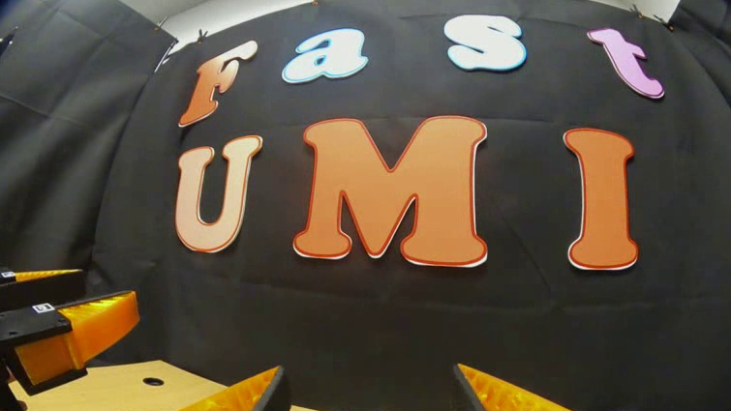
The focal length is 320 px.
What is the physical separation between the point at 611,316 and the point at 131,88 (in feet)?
5.167

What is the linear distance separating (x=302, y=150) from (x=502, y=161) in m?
0.394

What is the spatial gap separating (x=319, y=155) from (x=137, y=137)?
0.735 m

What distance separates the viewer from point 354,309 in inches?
21.17

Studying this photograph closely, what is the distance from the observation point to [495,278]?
473mm

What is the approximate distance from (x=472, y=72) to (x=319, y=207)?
45.1cm

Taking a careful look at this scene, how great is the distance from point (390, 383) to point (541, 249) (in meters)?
0.393

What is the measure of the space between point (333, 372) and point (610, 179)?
68.7 centimetres

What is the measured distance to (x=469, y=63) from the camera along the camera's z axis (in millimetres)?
581

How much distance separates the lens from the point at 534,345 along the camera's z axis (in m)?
0.433

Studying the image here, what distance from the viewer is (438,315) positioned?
493 mm

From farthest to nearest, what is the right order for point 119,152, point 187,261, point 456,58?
point 119,152 → point 187,261 → point 456,58

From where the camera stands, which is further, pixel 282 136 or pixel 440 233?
pixel 282 136

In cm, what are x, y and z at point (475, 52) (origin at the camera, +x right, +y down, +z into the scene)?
(24.0, -39.5, 58.5)

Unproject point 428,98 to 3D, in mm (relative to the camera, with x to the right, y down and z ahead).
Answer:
(124, -247, 582)

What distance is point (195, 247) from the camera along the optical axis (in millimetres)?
681

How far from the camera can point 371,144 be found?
582mm

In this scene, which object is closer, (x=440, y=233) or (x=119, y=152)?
(x=440, y=233)

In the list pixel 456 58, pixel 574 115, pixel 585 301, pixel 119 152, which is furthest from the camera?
pixel 119 152

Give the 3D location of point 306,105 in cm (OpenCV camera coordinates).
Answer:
(-13.3, -26.0, 66.9)

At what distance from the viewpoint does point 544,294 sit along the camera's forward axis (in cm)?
44.4

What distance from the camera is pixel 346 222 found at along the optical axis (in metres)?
0.567

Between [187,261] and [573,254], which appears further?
[187,261]
